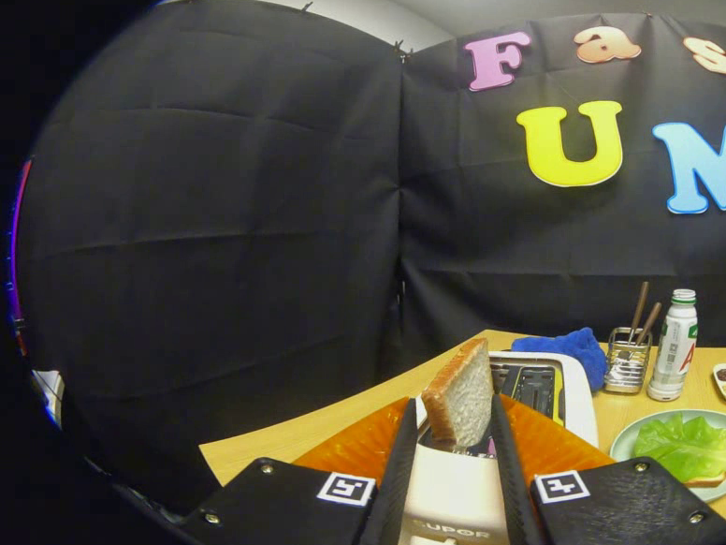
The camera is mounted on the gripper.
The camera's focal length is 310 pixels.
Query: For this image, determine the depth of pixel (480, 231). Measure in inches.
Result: 33.9
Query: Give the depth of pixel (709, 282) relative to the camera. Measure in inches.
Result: 14.3
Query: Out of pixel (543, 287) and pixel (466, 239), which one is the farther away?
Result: pixel (466, 239)
